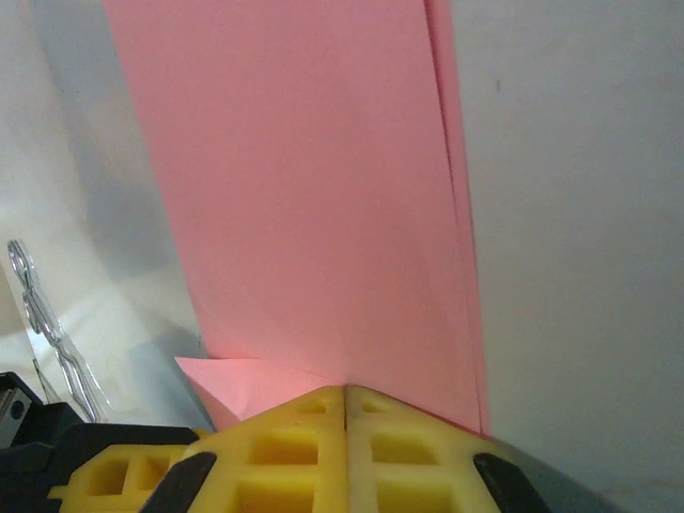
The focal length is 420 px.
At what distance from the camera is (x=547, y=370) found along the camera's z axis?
0.060 m

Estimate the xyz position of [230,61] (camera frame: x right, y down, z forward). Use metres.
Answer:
(-0.023, -0.040, 0.086)

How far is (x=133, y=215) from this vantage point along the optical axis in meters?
0.155

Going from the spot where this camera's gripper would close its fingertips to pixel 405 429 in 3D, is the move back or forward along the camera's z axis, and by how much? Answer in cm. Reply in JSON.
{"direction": "back", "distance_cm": 2.2}

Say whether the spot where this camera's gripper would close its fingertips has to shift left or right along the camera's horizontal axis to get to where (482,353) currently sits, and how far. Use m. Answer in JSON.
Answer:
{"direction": "right", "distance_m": 0.021}

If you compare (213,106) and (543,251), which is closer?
(543,251)

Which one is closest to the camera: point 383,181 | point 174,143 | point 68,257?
point 383,181

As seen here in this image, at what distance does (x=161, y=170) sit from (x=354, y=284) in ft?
0.256

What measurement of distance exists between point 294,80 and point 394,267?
0.038 metres

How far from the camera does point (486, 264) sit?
0.060 m

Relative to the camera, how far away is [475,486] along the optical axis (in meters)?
0.056

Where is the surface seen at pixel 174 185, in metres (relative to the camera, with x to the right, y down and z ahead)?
(-0.048, -0.021, 0.121)

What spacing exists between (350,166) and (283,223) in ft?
0.079

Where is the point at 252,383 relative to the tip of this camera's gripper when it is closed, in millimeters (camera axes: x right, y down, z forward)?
(-26, 3, 26)

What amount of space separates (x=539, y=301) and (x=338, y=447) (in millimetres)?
37

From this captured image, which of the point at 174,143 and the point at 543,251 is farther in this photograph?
the point at 174,143

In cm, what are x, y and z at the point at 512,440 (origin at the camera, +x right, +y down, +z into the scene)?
(2.8, 3.0, 6.7)

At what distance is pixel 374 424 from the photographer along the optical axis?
7.3 cm

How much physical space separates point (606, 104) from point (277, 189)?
6.0cm

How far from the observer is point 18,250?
38.6 centimetres

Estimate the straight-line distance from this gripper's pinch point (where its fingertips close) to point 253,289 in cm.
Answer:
3.7

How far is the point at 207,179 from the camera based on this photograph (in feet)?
0.350

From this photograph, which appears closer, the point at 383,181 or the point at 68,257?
the point at 383,181

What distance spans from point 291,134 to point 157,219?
0.260 ft

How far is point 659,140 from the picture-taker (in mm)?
44

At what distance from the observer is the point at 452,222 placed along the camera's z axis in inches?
2.41

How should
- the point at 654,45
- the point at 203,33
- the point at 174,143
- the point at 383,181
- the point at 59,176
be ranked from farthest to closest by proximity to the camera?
the point at 59,176 → the point at 174,143 → the point at 203,33 → the point at 383,181 → the point at 654,45
